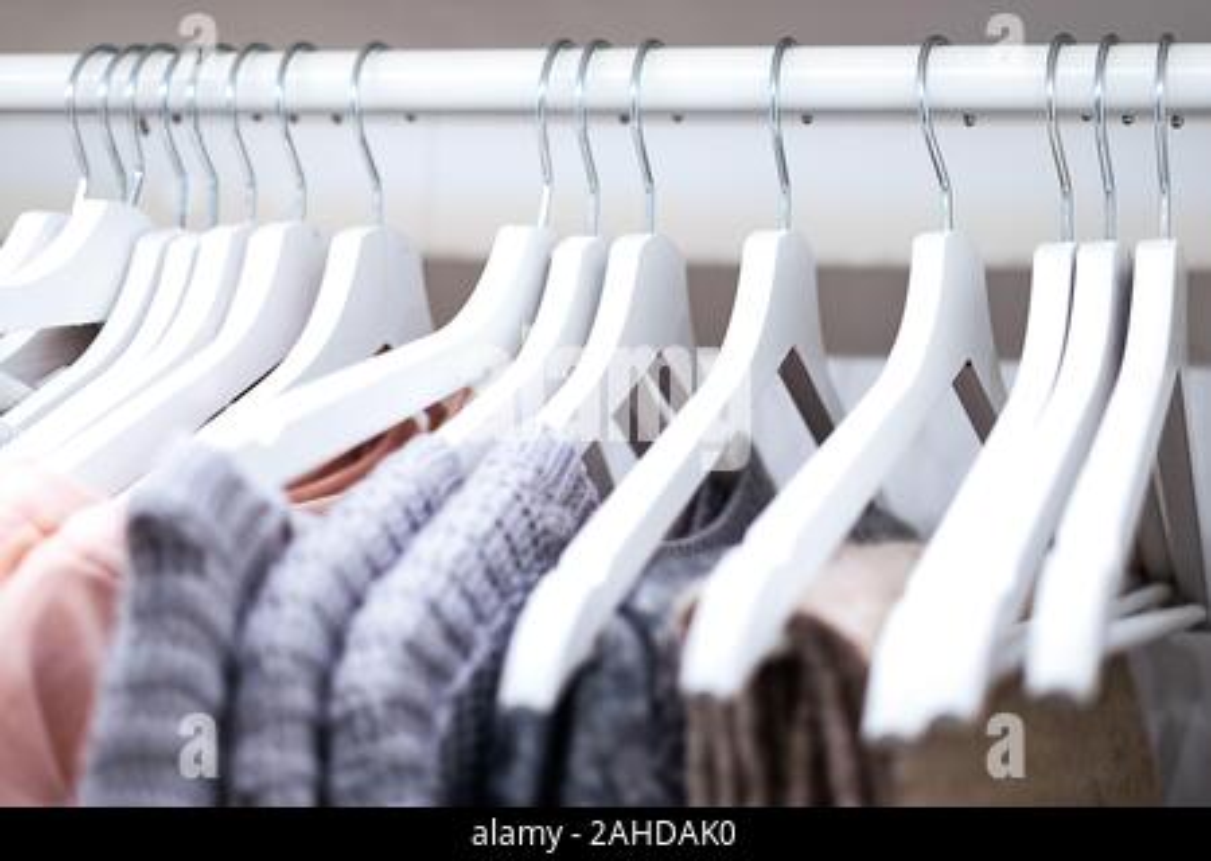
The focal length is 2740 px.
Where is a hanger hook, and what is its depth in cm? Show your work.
Location: (1058, 141)
Edge pixels: (1053, 39), (1067, 240)
Span in pixels = sqrt((1067 - 1053)^2 + (240 - 39)^2) = 201 px
True span ≈ 8.7 cm
Distance from the camera = focal length * true span / span in pixels = 2740 * 8.7 / 201 = 118.6 cm
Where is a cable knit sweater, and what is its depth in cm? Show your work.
Location: (448, 620)
Edge pixels: (337, 803), (553, 437)
Span in pixels = sqrt((553 - 337)^2 + (803 - 437)^2) = 425 px
True span ≈ 14.6 cm
Distance from the camera = focal length * true span / span in pixels = 2740 * 14.6 / 425 = 94.1 cm
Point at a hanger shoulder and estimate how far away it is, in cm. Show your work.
Location: (962, 523)
Edge pixels: (892, 733), (1069, 243)
Span in pixels = sqrt((1069 - 892)^2 + (733 - 243)^2) = 521 px
True span ≈ 17.6 cm
Distance from the camera = focal length * true span / span in pixels = 2740 * 17.6 / 521 = 92.6 cm
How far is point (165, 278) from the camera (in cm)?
130.9
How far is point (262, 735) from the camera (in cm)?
92.3
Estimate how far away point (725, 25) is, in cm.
141.2
